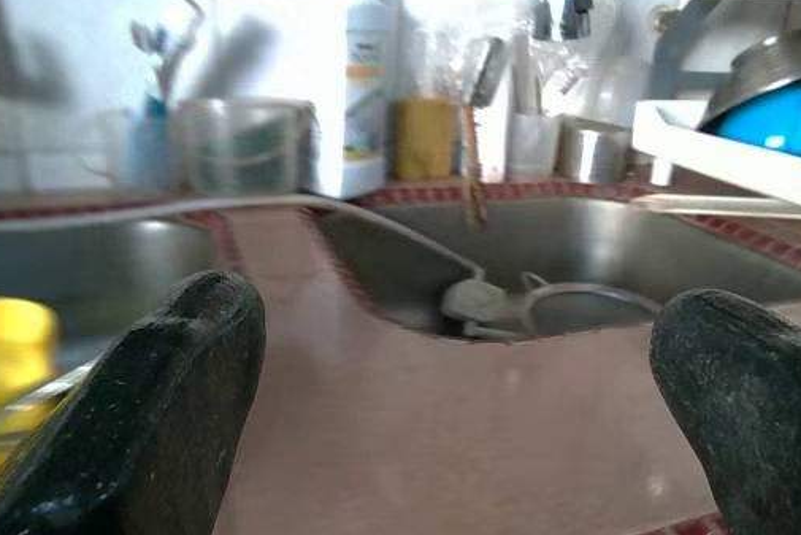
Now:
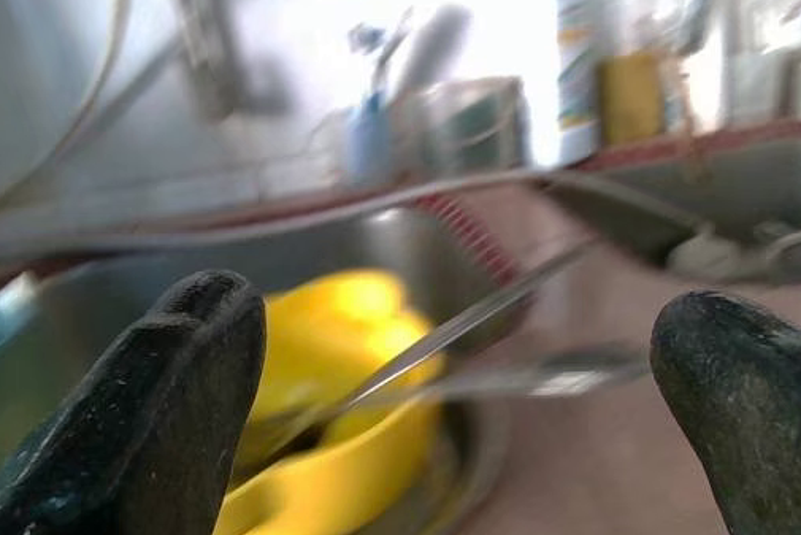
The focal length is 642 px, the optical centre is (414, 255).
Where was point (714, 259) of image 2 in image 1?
[482, 302]
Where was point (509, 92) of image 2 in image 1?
[298, 118]
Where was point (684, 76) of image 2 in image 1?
[476, 126]
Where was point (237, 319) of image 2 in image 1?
on the gripper
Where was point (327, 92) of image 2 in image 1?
[106, 88]
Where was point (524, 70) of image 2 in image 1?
[314, 98]
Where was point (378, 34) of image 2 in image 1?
[165, 37]
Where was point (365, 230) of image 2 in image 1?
[131, 240]
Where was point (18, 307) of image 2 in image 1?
out of view
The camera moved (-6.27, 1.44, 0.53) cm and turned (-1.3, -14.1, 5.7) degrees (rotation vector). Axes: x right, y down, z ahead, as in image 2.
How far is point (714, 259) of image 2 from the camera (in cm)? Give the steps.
Same point in image 1: (482, 302)
Lens distortion: small
Without the rotation = (482, 302) rotated by (1.3, 14.1, -5.7) degrees = (653, 274)
Disparity in x = 653 − 714 = -61 px
Pixels from centre = 653 − 414 = 239 px
Depth = (focal length × move right − pixels from centre × move ahead) ÷ disparity = (642 × (-6.27) − 239 × 0.53) ÷ (-61) = (-4025.34 − 126.67) ÷ (-61) = -4152.01 ÷ (-61) = 68.1 cm
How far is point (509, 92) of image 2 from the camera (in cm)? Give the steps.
Same point in image 1: (298, 118)
Lens distortion: small
Without the rotation = (298, 118) rotated by (1.3, 14.1, -5.7) degrees = (443, 109)
Disparity in x = 443 − 509 = -66 px
Pixels from centre = 443 − 414 = 29 px
Depth = (focal length × move right − pixels from centre × move ahead) ÷ disparity = (642 × (-6.27) − 29 × 0.53) ÷ (-66) = (-4025.34 − 15.37) ÷ (-66) = -4040.71 ÷ (-66) = 61.2 cm
